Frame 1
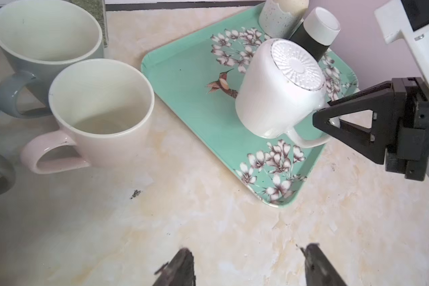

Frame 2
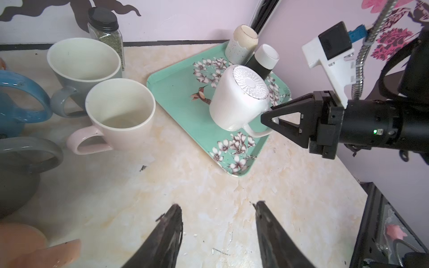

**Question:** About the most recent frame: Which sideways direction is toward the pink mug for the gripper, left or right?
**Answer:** left

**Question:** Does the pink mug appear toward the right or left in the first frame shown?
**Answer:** left

